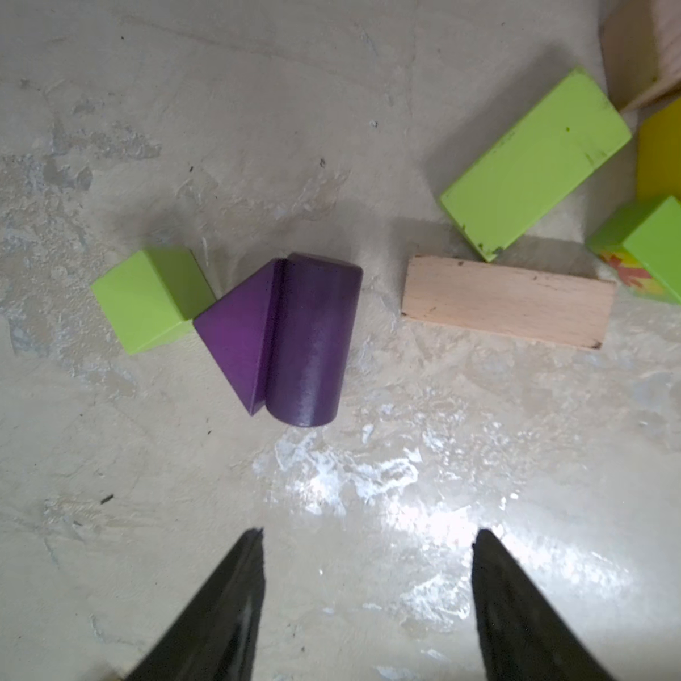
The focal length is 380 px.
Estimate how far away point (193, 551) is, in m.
0.20
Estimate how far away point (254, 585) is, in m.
0.09
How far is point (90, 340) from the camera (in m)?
0.19
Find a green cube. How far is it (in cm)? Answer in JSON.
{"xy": [571, 133], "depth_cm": 12.7}
